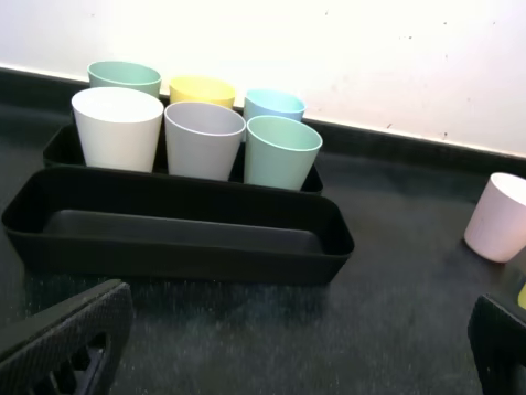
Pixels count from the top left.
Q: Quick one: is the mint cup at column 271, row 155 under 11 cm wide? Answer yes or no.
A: Yes
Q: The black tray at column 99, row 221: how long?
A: 26.5 cm.
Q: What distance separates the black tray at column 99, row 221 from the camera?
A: Looks like 31.5 cm.
